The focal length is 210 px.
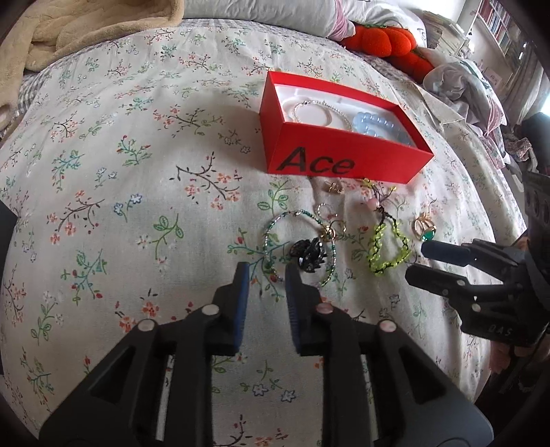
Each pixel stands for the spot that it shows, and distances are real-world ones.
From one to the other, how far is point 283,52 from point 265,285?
41.1cm

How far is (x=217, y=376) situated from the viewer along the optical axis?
3.77 inches

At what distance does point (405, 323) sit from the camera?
0.126 m

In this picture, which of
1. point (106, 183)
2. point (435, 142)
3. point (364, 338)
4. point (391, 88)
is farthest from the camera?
point (391, 88)

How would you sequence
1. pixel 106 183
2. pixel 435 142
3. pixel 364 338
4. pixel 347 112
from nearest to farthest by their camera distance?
pixel 364 338 → pixel 106 183 → pixel 347 112 → pixel 435 142

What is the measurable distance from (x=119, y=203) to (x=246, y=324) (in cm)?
12.4

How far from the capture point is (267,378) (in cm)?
10.0

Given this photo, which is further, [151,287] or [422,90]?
[422,90]

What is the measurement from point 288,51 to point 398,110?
0.256 m

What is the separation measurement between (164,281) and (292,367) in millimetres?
97

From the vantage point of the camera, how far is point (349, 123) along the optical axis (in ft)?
0.613

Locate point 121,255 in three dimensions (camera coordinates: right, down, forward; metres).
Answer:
(-0.096, 0.026, 0.116)

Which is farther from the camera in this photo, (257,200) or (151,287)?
(257,200)

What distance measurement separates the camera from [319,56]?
1.119 feet

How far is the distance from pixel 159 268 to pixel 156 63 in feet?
1.210

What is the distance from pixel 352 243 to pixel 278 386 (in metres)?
0.124

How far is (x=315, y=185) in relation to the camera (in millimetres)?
187

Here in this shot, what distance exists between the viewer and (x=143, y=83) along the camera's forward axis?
227mm

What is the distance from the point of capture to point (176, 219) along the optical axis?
0.139 meters

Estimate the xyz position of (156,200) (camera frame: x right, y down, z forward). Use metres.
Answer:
(-0.079, -0.011, 0.139)

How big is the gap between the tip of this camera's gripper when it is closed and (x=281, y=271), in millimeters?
16

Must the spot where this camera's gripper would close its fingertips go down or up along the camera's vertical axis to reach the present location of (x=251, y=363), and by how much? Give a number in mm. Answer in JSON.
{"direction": "down", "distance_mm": 53}

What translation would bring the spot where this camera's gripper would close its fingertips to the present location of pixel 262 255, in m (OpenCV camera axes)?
(-0.002, -0.008, 0.013)

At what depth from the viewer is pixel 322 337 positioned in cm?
6.7

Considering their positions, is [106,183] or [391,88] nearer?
[106,183]

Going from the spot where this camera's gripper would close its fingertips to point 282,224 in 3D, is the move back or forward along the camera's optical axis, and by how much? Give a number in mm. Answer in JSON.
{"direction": "forward", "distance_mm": 29}

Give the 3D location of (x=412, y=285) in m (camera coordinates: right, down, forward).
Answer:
(0.116, 0.055, 0.131)
